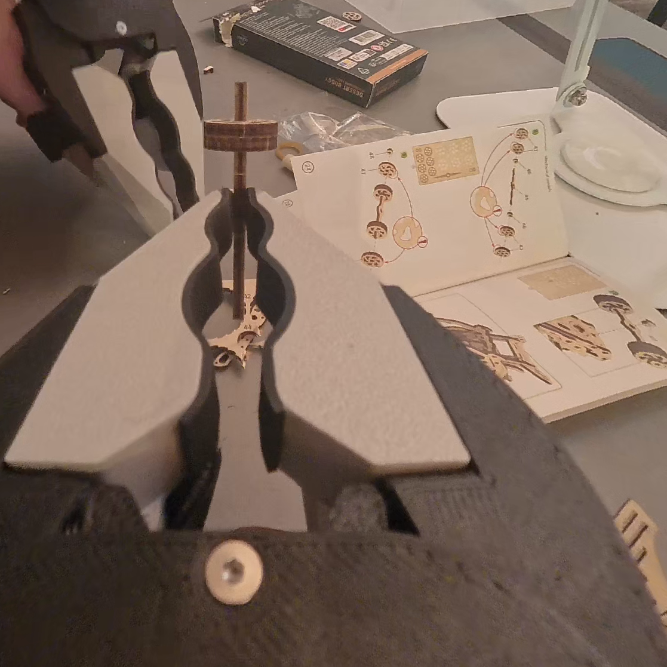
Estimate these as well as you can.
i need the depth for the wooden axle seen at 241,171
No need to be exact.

13 cm.

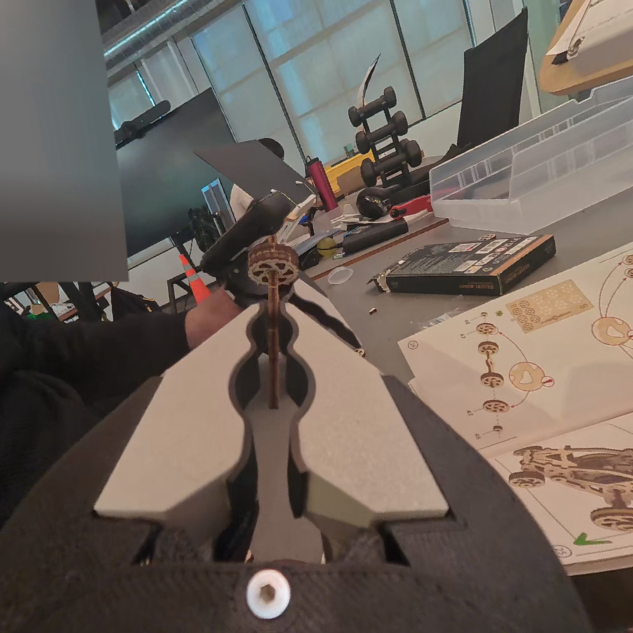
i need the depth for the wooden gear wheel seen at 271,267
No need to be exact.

15 cm.

